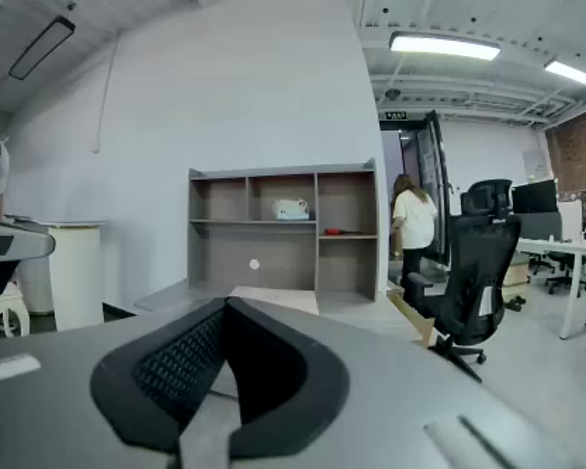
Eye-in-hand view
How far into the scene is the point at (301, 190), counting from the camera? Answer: 1.044 meters
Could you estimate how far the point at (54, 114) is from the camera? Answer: 1.158 meters
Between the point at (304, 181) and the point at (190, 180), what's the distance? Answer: 0.572 meters
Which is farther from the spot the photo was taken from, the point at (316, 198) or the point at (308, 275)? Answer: the point at (308, 275)
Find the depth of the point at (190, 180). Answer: 0.950 meters
